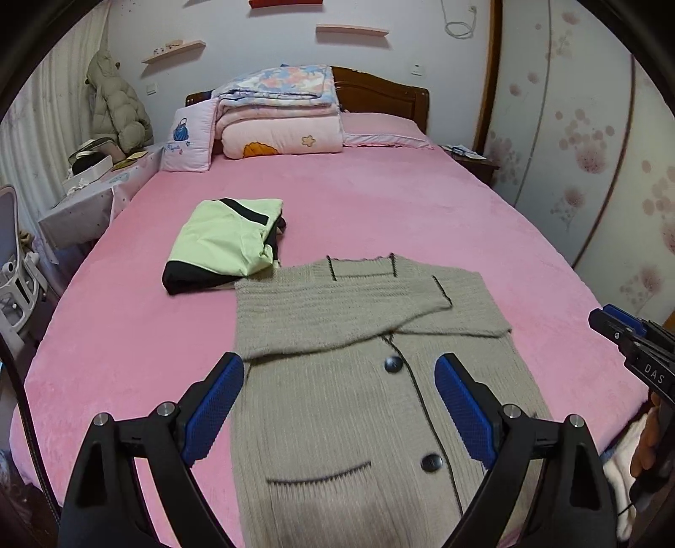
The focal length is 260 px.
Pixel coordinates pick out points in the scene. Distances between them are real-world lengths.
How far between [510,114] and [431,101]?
0.648 meters

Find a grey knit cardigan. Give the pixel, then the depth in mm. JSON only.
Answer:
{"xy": [371, 380], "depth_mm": 362}

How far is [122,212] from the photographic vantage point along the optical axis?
783 millimetres

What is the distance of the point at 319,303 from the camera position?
474 mm

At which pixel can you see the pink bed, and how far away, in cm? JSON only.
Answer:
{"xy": [380, 202], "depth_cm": 82.5}

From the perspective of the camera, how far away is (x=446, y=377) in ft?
0.319

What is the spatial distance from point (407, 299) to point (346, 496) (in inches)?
14.37

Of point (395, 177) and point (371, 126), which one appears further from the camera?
point (371, 126)

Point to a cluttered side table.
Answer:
(97, 186)

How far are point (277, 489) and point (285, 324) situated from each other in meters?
0.268

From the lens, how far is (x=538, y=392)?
0.320m

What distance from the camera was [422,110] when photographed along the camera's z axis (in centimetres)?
152.3

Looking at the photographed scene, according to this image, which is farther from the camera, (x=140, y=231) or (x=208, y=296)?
(x=140, y=231)

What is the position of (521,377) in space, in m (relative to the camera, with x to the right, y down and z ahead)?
(0.323, 0.161, 0.349)

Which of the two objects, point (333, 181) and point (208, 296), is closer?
point (208, 296)

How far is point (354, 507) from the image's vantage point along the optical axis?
0.735 ft

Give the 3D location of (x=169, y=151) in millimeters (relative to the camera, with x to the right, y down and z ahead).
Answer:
(-870, -704, 1018)

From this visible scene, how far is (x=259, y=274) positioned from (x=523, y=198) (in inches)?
73.84

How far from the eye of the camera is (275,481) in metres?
0.243

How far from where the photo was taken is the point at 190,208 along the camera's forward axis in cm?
78.1
